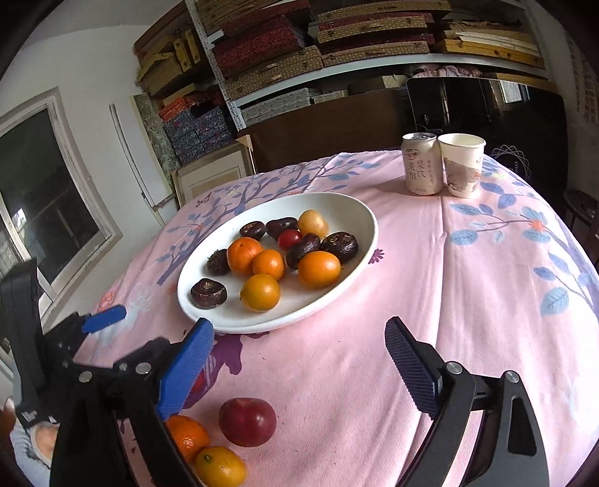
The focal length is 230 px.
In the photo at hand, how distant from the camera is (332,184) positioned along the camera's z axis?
0.442m

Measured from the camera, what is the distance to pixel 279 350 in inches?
7.58

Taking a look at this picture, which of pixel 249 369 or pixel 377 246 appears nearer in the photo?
pixel 249 369

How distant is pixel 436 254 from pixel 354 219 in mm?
113

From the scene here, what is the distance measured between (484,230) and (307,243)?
0.695 ft

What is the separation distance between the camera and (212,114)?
4.037 feet

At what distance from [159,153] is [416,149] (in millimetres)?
1635

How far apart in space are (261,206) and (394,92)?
0.936m

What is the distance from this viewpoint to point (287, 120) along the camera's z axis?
1092 mm

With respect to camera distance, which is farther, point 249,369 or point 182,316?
point 182,316

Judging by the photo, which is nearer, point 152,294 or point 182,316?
point 182,316

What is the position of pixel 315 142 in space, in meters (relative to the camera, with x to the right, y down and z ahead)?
(0.083, -0.515, 1.108)

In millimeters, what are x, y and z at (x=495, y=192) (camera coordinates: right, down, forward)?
(290, -82, 249)

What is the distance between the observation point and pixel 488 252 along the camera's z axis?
0.607 ft

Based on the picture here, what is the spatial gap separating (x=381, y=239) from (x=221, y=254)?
0.203 meters

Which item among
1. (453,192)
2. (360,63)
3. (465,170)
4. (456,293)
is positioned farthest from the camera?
(360,63)

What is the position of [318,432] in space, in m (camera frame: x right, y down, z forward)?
(0.013, 0.130, 0.122)

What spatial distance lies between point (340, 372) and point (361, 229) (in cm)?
16.3

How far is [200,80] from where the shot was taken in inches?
50.23

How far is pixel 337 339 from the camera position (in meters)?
0.184

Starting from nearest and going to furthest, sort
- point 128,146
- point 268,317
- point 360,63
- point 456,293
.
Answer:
point 456,293
point 268,317
point 360,63
point 128,146

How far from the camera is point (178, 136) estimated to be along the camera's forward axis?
1.360 metres

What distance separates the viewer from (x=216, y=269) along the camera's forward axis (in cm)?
29.0
